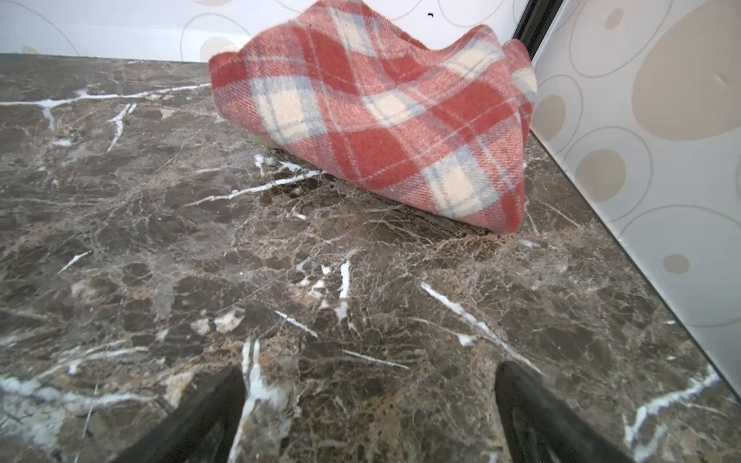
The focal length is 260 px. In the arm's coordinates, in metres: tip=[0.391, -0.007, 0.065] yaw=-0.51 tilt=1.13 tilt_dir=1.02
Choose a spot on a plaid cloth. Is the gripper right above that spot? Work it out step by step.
Plaid cloth: pixel (407, 118)
Spot straight below the gripper: (358, 399)
Gap right in the image ≈ 0.034 m
Gap up in the image ≈ 0.181 m
Image right, in the arm's axes = (cos(yaw), sin(yaw)) = (cos(-0.51), sin(-0.51)) = (0.873, -0.488)
Image up, in the arm's axes = (-sin(yaw), cos(yaw)) = (0.488, 0.873)
Move = gap right · image right + gap up · image up = 0.034 · (0.873, -0.488) + 0.181 · (0.488, 0.873) = (0.118, 0.141) m
Goal = tip + move = (0.391, -0.007) + (0.118, 0.141) = (0.509, 0.134) m
Length of the move = √(0.118² + 0.141²) = 0.184 m
Lined up (within 0.02 m)? 0.184 ≥ 0.02, so no
